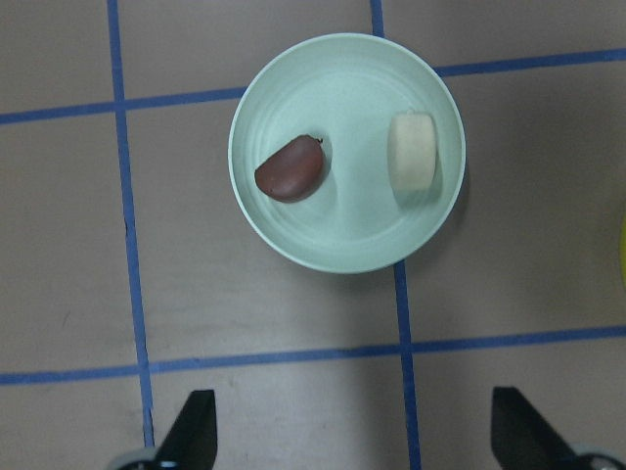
Prompt: How far is point column 71, row 411 from me, looking through this camera?
Response: About 41.6 cm

Prompt: How far away from the viewer does point column 227, row 266 sit?
Response: About 40.9 cm

Prompt: Tell me the distance from the viewpoint to point column 353, row 419.
Response: About 40.4 cm

Prompt: Along the viewing direction, how far away is point column 30, row 138?
Response: About 41.7 cm

Prompt: How far back from the lens is point column 460, row 300?
Response: About 39.9 cm

Prompt: camera to point column 370, row 53 distance pls
Response: About 38.5 cm

Prompt: What's the range from the camera to point column 436, row 255?
Response: About 39.9 cm

